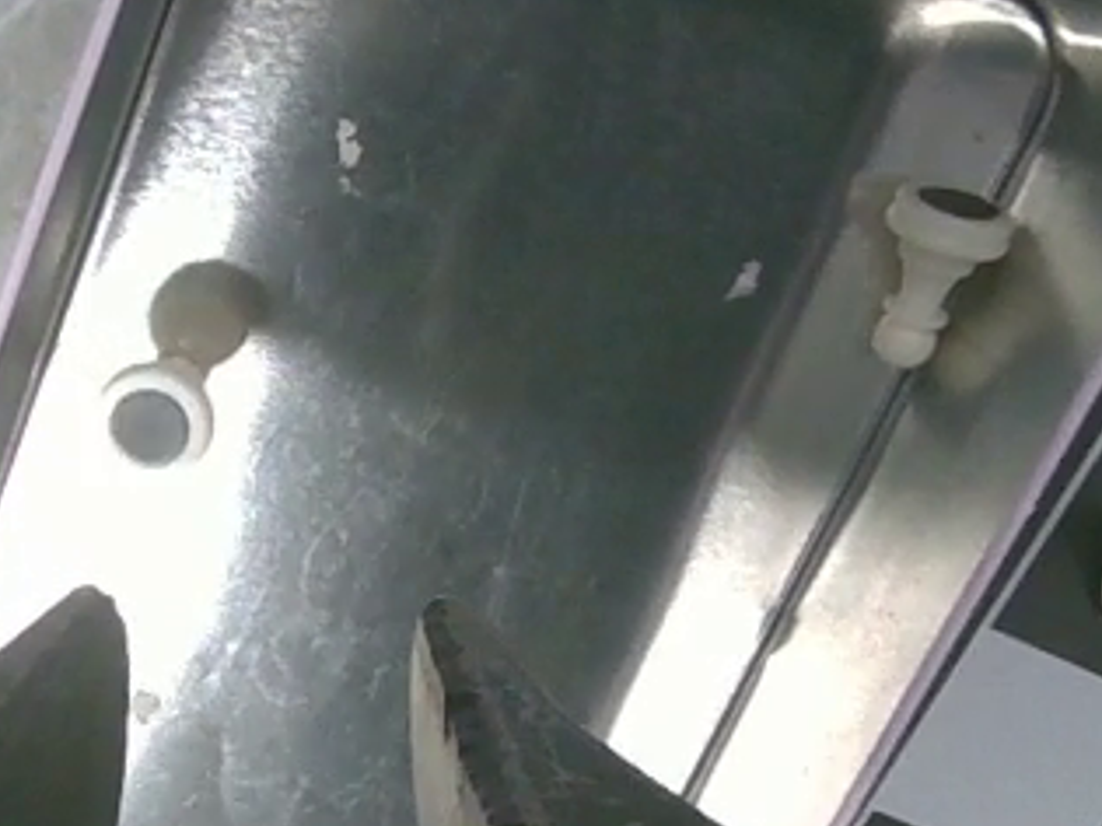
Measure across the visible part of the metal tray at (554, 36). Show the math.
True size ≈ 13.0 cm
Edge pixels: (31, 210), (960, 618)
Size in pixels = √((960 - 31)² + (618 - 210)²) = 1015 px
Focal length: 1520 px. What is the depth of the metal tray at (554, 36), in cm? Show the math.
Distance from the camera = focal length × true size / size in pixels = 1520 × 13.0 / 1015 = 19.5 cm
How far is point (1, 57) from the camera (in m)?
0.21
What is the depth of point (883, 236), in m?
0.21
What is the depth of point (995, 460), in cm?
18.0
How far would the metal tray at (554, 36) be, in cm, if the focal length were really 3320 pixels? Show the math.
Distance from the camera = focal length × true size / size in pixels = 3320 × 13.0 / 1015 = 42.5 cm
